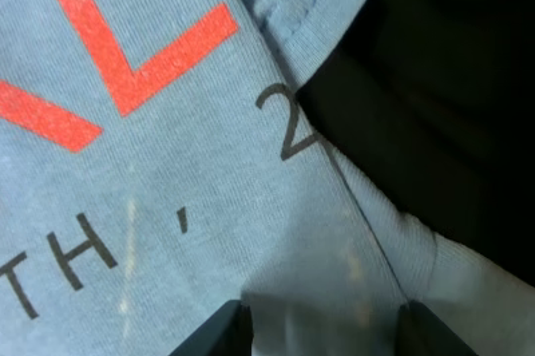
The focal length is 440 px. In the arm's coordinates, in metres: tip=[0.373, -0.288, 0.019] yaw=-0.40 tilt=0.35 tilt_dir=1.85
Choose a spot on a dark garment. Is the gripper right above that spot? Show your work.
Dark garment: at (530, 91)
Where the gripper would land: (324, 318)
Error right in the picture ≈ 0.042 m
Error up in the picture ≈ 0.050 m
Picture right, in the arm's axes = (cos(yaw), sin(yaw)) = (cos(-0.40), sin(-0.40)) = (0.921, -0.389)
Picture up, in the arm's axes = (-sin(yaw), cos(yaw)) = (0.389, 0.921)
Move = error right · picture right + error up · picture up = 0.042 · (0.921, -0.389) + 0.050 · (0.389, 0.921) = (0.058, 0.030) m
Goal = tip + move = (0.373, -0.288) + (0.058, 0.030) = (0.431, -0.258) m
Distance to move = √(0.058² + 0.030²) = 0.065 m
Lined up (within 0.02 m)? 0.065 ≥ 0.02, so no
